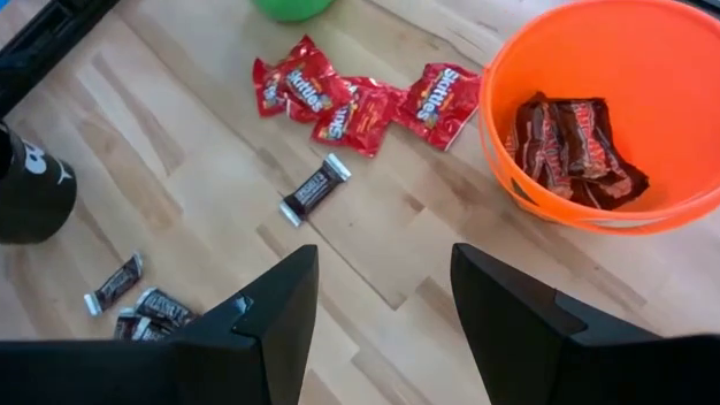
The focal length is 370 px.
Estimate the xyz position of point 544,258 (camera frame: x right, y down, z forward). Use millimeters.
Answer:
(153, 46, 308)

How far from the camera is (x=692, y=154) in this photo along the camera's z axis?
0.240m

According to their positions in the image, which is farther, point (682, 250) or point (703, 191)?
point (682, 250)

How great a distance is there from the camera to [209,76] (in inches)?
17.47

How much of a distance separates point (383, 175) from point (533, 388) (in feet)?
0.981

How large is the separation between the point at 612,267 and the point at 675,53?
0.520 ft

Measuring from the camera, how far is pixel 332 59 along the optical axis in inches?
16.06

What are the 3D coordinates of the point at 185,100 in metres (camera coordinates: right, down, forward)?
(-0.209, -0.122, 0.443)

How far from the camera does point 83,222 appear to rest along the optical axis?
17.04 inches

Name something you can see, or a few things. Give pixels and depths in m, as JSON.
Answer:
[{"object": "orange bucket", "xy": [671, 65], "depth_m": 0.242}]

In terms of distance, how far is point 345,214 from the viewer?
35.9cm

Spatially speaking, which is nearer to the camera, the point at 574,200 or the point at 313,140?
the point at 574,200

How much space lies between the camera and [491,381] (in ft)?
0.267

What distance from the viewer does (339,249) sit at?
0.352 meters

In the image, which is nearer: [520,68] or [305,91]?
[520,68]

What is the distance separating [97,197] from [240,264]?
21.6cm

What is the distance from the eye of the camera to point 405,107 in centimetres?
36.5

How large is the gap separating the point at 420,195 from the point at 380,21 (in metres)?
0.204
